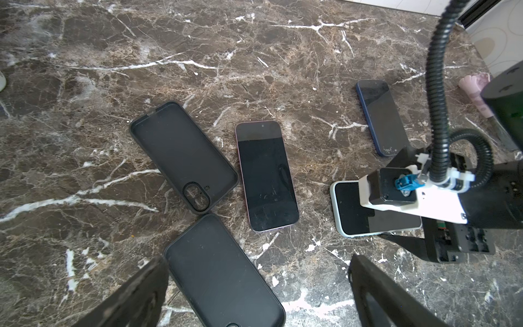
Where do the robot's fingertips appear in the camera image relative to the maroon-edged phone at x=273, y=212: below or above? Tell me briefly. In the camera image, the robot's fingertips are below the maroon-edged phone at x=273, y=212.
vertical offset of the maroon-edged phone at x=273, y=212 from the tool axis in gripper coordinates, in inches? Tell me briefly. The gripper should go 3.1 in down.
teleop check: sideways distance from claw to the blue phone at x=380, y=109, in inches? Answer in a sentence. Measured left/right from the fingertips, the blue phone at x=380, y=109 sits 9.1 in to the right.
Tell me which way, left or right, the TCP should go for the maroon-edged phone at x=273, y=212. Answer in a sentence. Compared with the jaws, the maroon-edged phone at x=273, y=212 is off to the right.
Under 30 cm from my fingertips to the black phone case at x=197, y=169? yep
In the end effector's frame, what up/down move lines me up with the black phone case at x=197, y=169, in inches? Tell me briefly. You'd move 1.2 in down.
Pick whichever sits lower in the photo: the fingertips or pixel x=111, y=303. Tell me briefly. Pixel x=111, y=303 is lower in the photo.
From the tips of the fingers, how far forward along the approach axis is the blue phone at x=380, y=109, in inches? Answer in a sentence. Projected onto the approach axis, the distance from the fingertips to the blue phone at x=380, y=109 comes to 11.2 in.
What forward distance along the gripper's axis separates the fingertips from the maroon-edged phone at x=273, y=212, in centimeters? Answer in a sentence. Projected onto the approach axis, the distance from the fingertips to the maroon-edged phone at x=273, y=212 comes to 13.1 cm.
